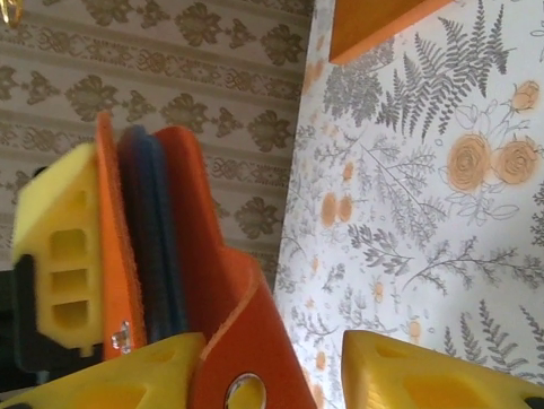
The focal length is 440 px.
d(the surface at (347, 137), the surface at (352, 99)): 4.1cm
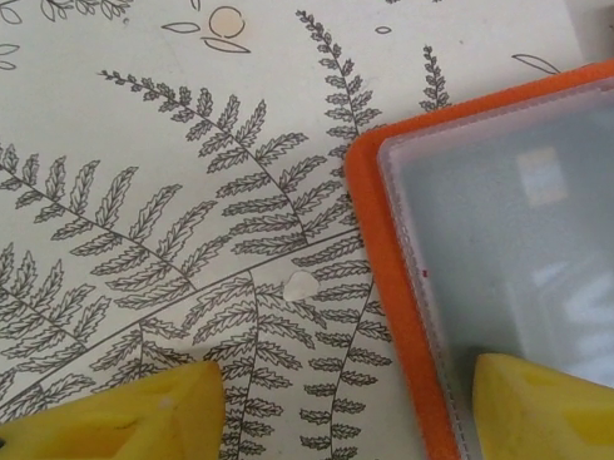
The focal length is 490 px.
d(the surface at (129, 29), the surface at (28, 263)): 5.3cm
